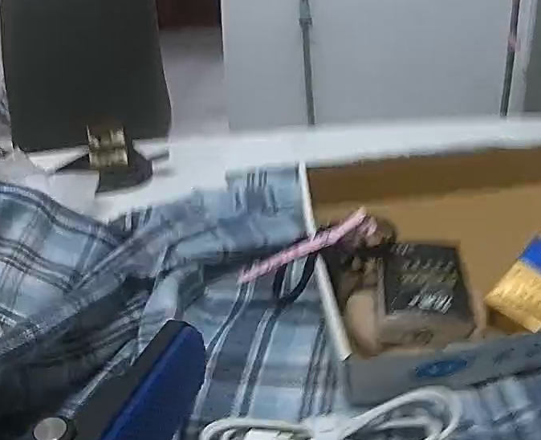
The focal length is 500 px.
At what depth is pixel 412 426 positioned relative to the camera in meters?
0.209

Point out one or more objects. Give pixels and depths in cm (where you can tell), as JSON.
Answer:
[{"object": "box", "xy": [490, 355], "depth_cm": 21.9}, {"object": "white cable", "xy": [330, 436]}]

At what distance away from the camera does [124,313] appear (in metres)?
0.272

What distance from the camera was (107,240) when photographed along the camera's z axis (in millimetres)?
319

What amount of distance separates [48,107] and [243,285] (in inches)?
34.91

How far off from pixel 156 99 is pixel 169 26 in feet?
9.967

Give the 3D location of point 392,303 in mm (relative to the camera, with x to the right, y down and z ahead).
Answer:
(59, 42, 237)

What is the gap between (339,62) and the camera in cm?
140.8

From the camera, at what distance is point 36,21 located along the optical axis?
0.870 metres

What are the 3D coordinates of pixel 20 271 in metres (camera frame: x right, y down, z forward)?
(-0.156, 0.033, 0.275)

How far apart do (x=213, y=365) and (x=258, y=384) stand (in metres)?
0.028

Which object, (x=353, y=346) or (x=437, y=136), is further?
(x=437, y=136)

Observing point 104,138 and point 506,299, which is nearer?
point 506,299

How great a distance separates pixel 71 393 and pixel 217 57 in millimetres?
3440

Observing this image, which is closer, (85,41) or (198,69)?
(85,41)

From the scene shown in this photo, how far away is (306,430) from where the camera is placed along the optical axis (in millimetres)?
214

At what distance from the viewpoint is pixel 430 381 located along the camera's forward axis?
228mm

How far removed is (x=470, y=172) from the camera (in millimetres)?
370
